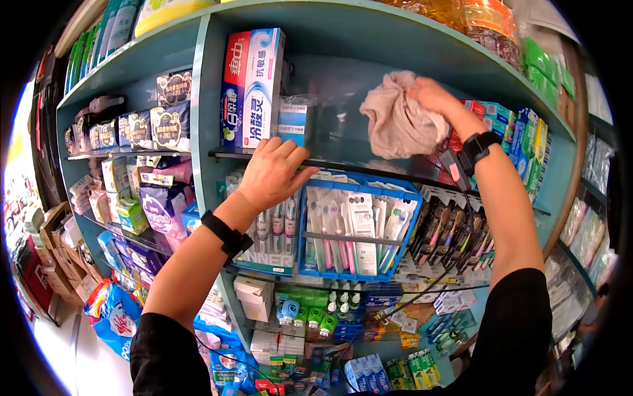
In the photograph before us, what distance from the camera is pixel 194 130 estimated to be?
0.880 ft

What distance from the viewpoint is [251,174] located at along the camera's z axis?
29.2 centimetres

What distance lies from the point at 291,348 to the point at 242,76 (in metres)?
0.824

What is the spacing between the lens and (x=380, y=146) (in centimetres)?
37.2

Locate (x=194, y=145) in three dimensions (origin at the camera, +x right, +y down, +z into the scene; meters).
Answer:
(-0.193, -0.094, 0.279)

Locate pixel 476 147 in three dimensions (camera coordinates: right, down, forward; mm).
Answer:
(215, -74, 197)

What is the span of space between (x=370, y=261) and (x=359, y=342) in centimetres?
62.1

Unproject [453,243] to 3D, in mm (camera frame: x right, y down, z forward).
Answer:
(384, 111, 458)

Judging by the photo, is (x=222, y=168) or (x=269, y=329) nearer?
(x=222, y=168)

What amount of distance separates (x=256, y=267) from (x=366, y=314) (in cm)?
58.4

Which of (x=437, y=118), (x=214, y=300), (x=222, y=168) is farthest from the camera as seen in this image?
(x=214, y=300)

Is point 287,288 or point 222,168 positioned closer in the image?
point 222,168

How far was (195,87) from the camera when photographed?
236 mm

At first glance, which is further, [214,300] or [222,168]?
[214,300]

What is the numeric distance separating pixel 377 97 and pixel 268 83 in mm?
197

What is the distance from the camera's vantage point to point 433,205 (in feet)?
1.462

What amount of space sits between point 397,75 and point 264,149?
0.295 meters

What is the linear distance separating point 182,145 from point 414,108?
415mm

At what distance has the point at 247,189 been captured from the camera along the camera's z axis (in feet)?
0.957

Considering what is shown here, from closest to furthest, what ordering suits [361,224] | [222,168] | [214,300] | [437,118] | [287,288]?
[437,118] → [222,168] → [361,224] → [214,300] → [287,288]

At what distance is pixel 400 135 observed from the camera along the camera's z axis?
366 millimetres

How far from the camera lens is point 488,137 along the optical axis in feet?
0.603

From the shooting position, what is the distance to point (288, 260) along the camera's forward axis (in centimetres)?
42.6
